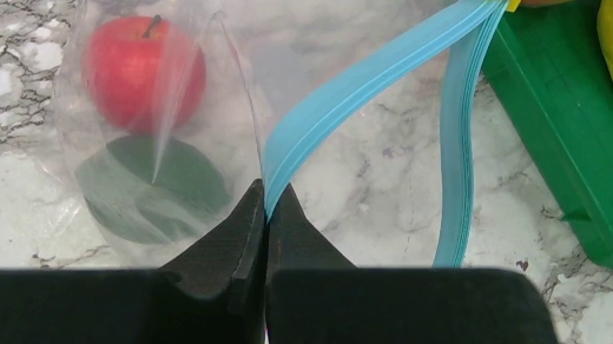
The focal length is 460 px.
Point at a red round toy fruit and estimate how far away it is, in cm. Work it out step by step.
Position in the image: (137, 61)
Edge pixels: (85, 77), (205, 72)
Span in pixels = sqrt((205 - 85)^2 + (77 - 72)^2) = 120 px
Actual span: about 7.9 cm
Distance from the camera = focal length * actual span / span in pixels = 460 * 7.9 / 120 = 30.3 cm
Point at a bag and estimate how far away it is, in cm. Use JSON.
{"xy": [281, 43], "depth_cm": 35.7}
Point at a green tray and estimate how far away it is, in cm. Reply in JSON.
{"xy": [602, 166], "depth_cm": 36.9}
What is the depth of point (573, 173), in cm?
30.8
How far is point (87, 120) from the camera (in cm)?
33.0
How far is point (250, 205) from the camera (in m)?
0.117
